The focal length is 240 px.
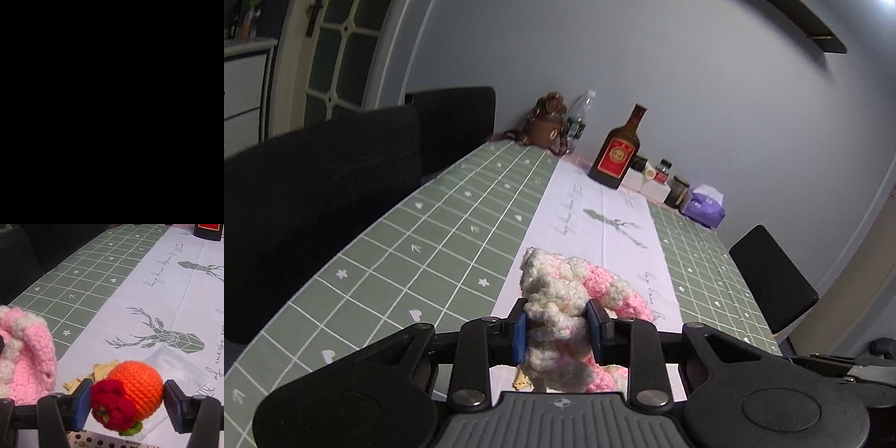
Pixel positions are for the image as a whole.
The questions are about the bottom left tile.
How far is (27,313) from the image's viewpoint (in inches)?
7.69

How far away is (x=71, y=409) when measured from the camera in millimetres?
103

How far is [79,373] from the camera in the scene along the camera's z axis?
366 millimetres

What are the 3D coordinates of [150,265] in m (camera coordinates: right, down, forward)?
(0.097, -0.181, 0.602)

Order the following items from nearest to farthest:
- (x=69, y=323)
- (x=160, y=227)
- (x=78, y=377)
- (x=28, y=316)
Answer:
(x=28, y=316) < (x=78, y=377) < (x=69, y=323) < (x=160, y=227)

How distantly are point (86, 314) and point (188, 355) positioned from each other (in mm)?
205

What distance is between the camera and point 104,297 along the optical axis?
19.89 inches

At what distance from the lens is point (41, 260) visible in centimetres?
59.2

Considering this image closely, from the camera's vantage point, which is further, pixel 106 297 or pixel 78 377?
pixel 106 297

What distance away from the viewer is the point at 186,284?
53.0 centimetres

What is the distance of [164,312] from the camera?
459 millimetres

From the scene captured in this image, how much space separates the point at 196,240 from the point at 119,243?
0.258 m

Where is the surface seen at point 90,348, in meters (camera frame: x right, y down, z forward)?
(-0.035, 0.021, 0.403)

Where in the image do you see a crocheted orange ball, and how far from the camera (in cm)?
(136, 384), 13.1 cm

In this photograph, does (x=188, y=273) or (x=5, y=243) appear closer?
(x=5, y=243)

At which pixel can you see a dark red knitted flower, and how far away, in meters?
(112, 405), 0.127 meters

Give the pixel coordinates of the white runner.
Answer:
(198,289)

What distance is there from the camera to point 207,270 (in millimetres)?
580

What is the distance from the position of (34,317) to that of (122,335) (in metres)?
0.244

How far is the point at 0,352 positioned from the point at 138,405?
4.28 inches
